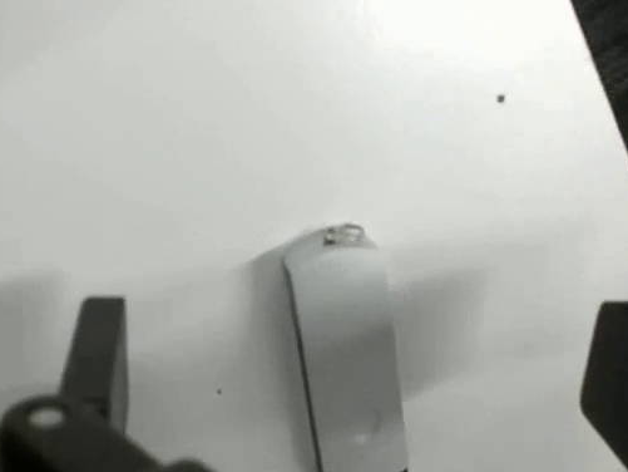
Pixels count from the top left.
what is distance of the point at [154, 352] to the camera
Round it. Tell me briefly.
0.17 meters or so.
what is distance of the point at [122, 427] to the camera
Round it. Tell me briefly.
0.13 meters or so.
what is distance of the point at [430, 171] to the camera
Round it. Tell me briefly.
0.17 meters or so.
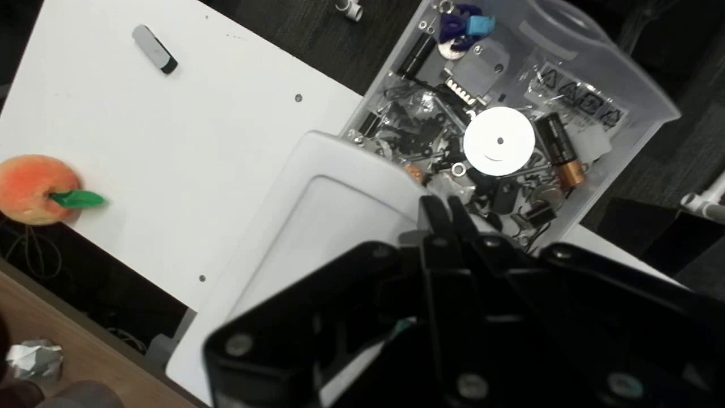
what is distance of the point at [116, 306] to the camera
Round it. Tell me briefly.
1.39 meters or so.
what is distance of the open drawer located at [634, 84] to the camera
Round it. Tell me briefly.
0.25 meters or so.
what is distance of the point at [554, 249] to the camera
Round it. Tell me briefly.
0.12 meters or so.
